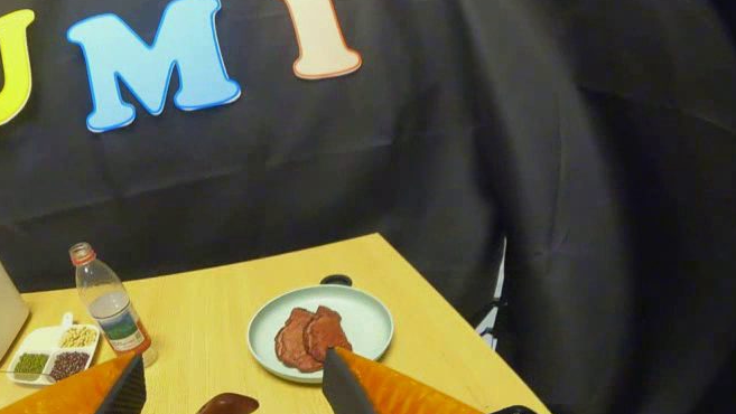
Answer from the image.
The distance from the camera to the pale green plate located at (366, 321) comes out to 49.4 cm.
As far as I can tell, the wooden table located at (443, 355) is 43.7 cm from the camera.
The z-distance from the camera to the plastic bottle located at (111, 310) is 34.2 cm.
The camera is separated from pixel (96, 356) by 39.2 cm.
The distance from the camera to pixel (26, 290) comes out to 57.7 cm.
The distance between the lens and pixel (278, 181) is 75.4 cm.
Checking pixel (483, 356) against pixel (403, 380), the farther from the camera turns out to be pixel (483, 356).
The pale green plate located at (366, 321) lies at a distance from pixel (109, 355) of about 40.1 cm.
